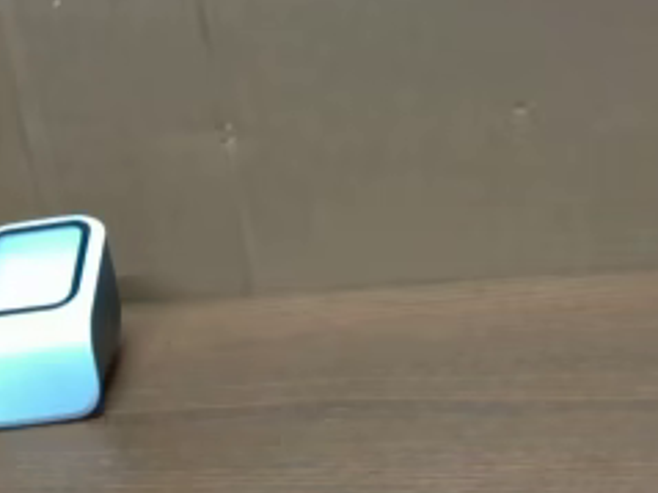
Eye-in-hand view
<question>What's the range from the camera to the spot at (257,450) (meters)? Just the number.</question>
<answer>0.461</answer>
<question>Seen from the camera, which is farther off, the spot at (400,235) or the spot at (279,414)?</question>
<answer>spot at (400,235)</answer>
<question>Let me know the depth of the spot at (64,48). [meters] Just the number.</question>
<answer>0.615</answer>
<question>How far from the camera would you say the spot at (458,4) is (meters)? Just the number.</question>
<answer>0.567</answer>
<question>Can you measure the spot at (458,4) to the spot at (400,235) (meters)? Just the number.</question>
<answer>0.156</answer>
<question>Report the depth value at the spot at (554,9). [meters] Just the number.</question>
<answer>0.561</answer>
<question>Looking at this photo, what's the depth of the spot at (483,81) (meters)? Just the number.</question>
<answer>0.582</answer>
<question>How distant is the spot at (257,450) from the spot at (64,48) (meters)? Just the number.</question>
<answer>0.321</answer>
